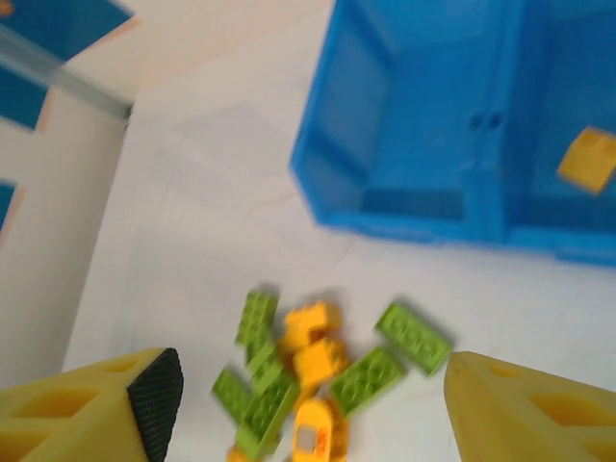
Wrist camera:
1. How should I move — left/right, up/down — so the gripper aims at the lime green brick located at (229, 390)?
A) left 89 millimeters, down 275 millimeters
B) right 89 millimeters, down 275 millimeters
C) right 89 millimeters, up 275 millimeters
D) left 89 millimeters, up 275 millimeters
A
2. lateral offset of the blue bin located at (448, 106) from the gripper fingers?
A) right 136 millimeters
B) left 136 millimeters
A
3. Is the blue bin located at (448, 106) higher or lower than the gripper's aim point in the wrist camera, and by what distance in millimetres?
up 15 millimeters
4. How far ahead of your fingertips is the lime green brick located at (229, 390), counting only the way the gripper faces?
A) 226 millimeters
B) 160 millimeters
A
5. Quick check: fingertips to the blue bin located at (448, 106), along the approach axis, how far?
A) 196 millimeters
B) 322 millimeters
C) 119 millimeters
B
